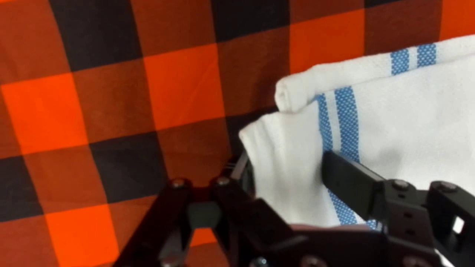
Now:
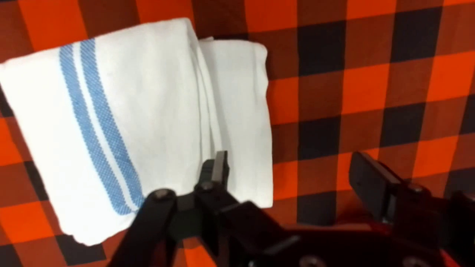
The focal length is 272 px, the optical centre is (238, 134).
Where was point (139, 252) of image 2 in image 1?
on the gripper
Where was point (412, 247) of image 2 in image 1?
on the gripper
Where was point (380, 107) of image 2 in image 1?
out of view
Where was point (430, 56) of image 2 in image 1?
out of view
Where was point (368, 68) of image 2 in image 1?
out of view
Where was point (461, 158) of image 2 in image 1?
out of view
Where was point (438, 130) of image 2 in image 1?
out of view
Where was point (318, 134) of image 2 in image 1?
out of view
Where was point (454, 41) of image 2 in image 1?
out of view
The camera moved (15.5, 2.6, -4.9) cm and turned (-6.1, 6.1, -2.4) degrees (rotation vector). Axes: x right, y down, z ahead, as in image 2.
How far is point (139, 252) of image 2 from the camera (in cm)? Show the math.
Match in image 1: it moves with the camera, so can't triangulate
Depth ≈ 8.2 cm
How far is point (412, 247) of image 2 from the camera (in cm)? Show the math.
Match in image 1: it moves with the camera, so can't triangulate
Depth ≈ 7.8 cm
